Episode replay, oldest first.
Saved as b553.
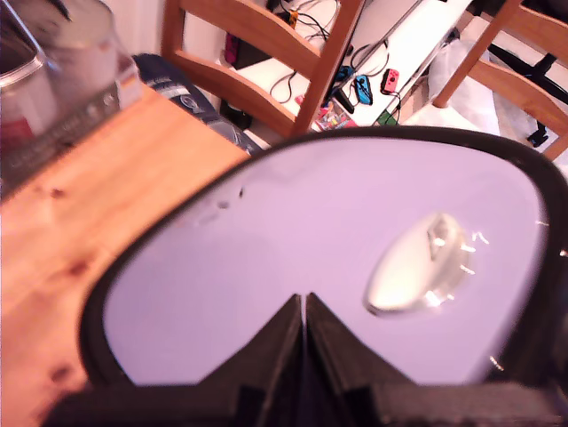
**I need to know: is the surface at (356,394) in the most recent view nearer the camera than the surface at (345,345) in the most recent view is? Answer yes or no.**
Yes.

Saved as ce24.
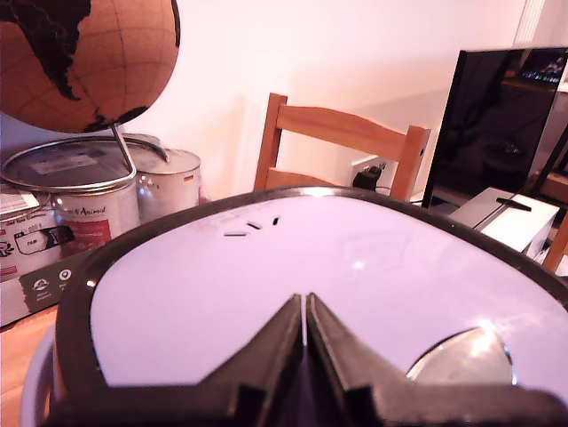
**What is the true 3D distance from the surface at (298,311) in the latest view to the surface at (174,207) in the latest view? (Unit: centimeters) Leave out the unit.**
51.6

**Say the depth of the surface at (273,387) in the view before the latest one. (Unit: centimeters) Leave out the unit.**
7.9

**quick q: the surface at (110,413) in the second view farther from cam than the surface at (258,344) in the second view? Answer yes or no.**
No.

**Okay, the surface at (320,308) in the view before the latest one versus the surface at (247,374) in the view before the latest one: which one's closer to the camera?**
surface at (247,374) in the view before the latest one

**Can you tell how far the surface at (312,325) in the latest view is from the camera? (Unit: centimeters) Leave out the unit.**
10.9

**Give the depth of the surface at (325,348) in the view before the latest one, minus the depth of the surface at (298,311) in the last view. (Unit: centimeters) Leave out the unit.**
-2.3

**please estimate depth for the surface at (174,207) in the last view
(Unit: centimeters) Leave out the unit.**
60.1

